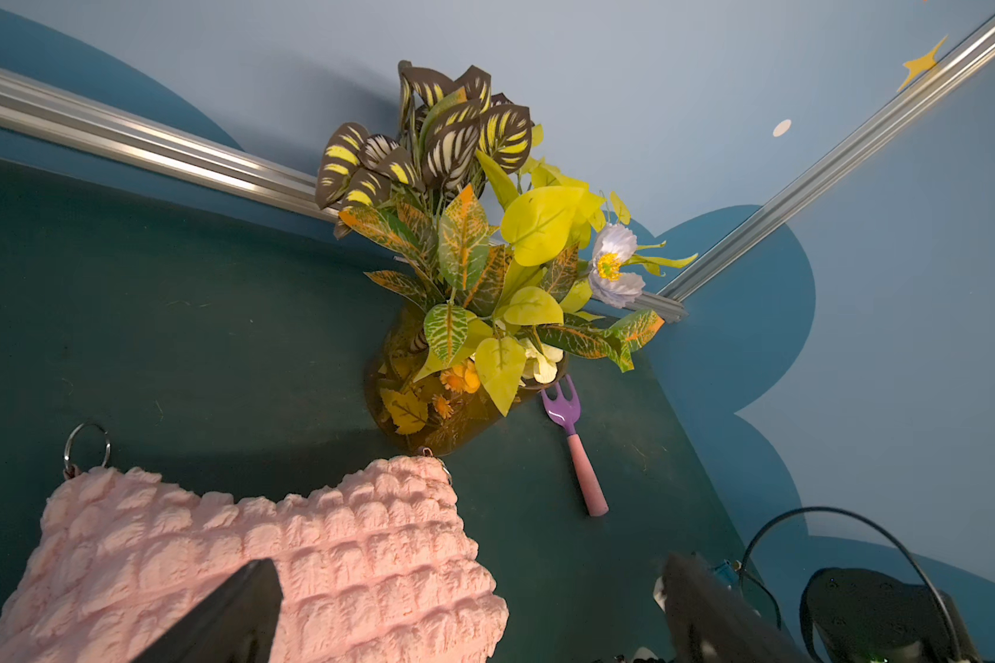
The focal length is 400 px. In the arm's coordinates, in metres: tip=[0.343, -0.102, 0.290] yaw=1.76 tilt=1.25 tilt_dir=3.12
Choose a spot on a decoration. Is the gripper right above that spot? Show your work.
Decoration: pixel (492, 322)
Spot straight below the gripper: (293, 646)
Offset right in the image ≈ 0.065 m
Offset up in the image ≈ 0.172 m
Image right, in the arm's axes = (cos(yaw), sin(yaw)) = (cos(1.76), sin(1.76)) = (-0.188, 0.982)
Image up, in the arm's axes = (-sin(yaw), cos(yaw)) = (-0.982, -0.188)
Move = offset right * image right + offset up * image up = 0.065 * (-0.188, 0.982) + 0.172 * (-0.982, -0.188) = (-0.181, 0.031) m
Goal = tip + move = (0.343, -0.102) + (-0.181, 0.031) = (0.162, -0.071) m
Distance to move = sqrt((-0.181)^2 + 0.031^2) = 0.184 m
Lined up (within 0.02 m)? 0.184 >= 0.02, so no
